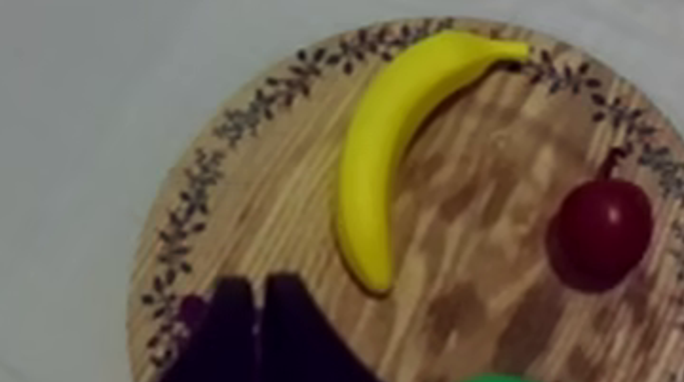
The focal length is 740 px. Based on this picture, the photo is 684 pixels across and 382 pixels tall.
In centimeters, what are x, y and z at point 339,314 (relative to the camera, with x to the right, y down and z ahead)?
(-0.1, 6.8, 40.1)

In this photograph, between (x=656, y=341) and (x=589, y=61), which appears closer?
(x=656, y=341)

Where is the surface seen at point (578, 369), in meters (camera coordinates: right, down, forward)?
(0.124, 0.092, 0.361)

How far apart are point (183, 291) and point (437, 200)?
0.502ft

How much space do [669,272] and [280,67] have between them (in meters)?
0.265

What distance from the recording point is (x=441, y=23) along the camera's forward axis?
17.44 inches

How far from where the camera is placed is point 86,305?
425 millimetres

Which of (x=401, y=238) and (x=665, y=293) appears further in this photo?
(x=401, y=238)

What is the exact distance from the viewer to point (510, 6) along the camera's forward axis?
450 millimetres

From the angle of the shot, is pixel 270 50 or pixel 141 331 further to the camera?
pixel 270 50

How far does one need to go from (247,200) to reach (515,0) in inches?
8.30

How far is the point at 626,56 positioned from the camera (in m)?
0.418

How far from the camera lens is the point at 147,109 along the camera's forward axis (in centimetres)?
47.3

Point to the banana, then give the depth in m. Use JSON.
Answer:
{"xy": [379, 154], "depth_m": 0.394}

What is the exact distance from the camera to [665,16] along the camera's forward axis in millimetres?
423

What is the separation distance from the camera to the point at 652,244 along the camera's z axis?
0.365 m

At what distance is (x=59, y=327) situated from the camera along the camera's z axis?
1.384 feet

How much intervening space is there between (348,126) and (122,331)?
182 mm
